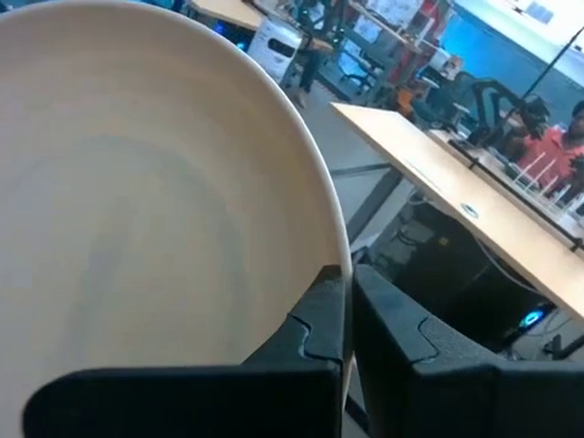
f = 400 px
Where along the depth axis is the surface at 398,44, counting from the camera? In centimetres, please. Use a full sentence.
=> Relative to the camera, the surface at 398,44 sits at a depth of 394.8 cm.
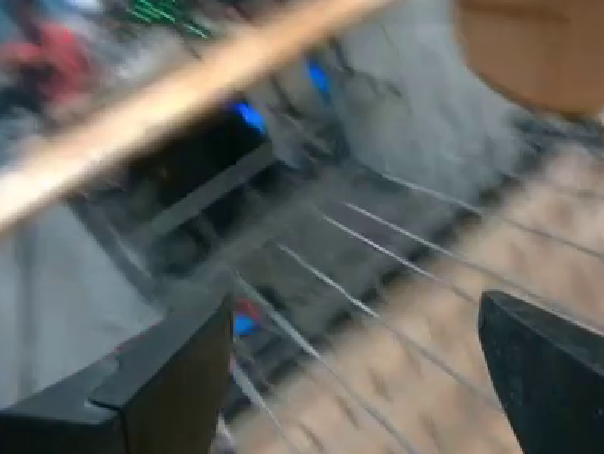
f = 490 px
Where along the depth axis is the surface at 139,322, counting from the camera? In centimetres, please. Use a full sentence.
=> Relative to the camera, the surface at 139,322 sits at a depth of 220.6 cm.
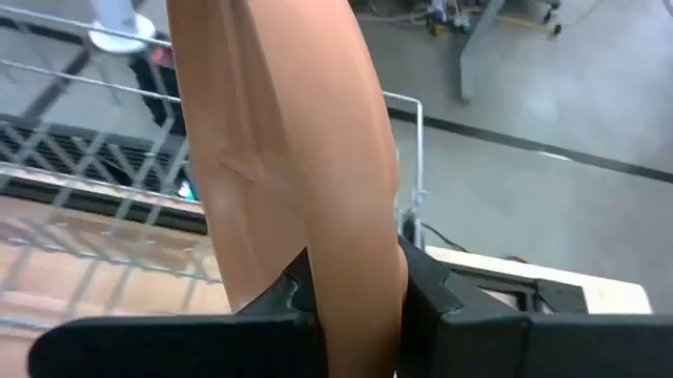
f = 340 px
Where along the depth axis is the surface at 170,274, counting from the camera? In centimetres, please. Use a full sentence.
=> Relative to the camera, the surface at 170,274 sits at a depth of 37.7 cm.
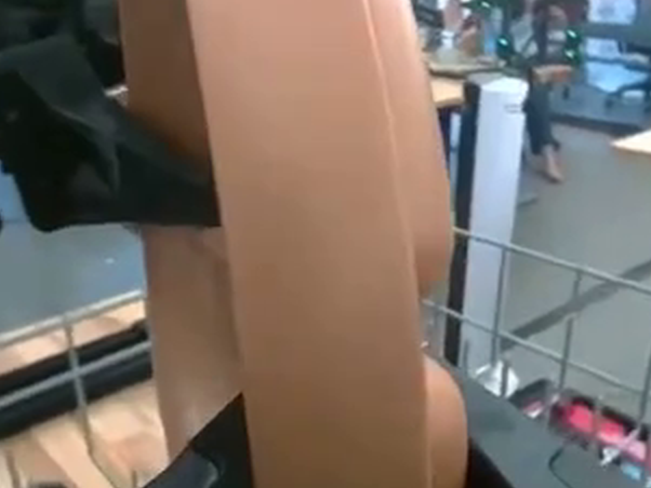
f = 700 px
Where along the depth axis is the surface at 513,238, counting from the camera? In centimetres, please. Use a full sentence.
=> Relative to the camera, the surface at 513,238 sits at a depth of 327.2 cm.
